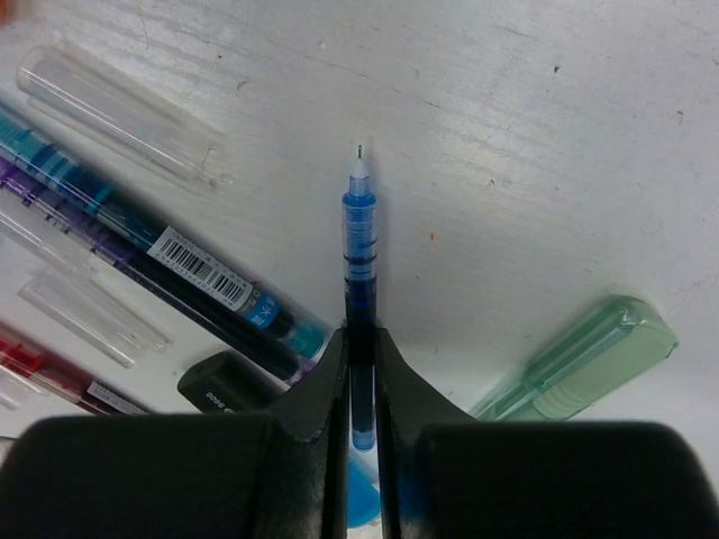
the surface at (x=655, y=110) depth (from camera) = 4 inches
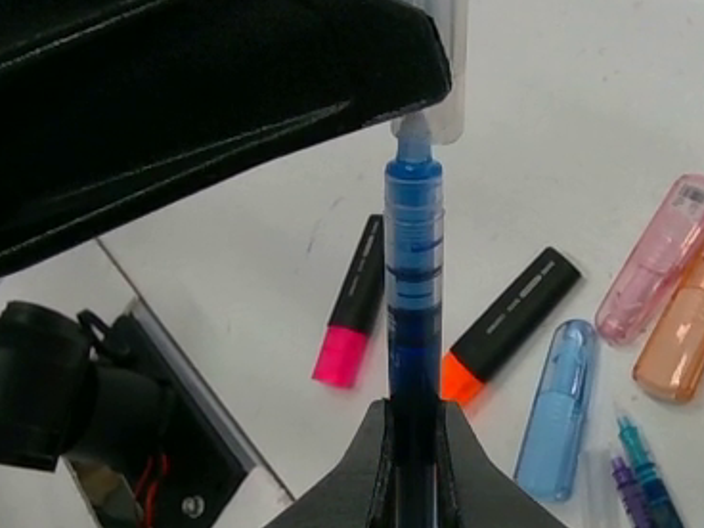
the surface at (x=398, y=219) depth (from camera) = 5 inches
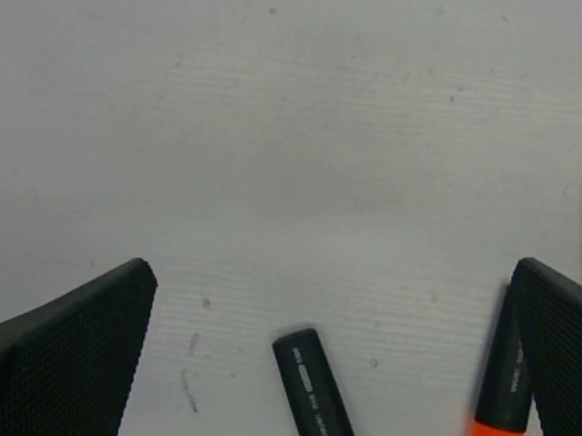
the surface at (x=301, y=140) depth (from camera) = 12 inches
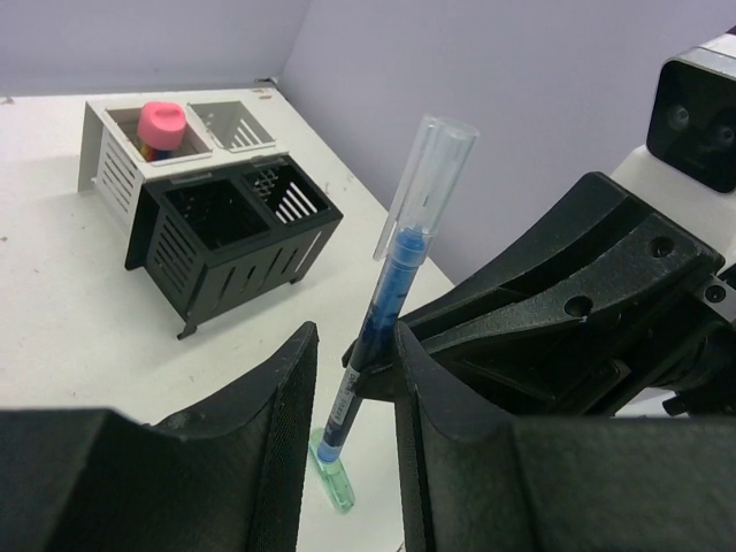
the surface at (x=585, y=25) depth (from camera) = 23 inches
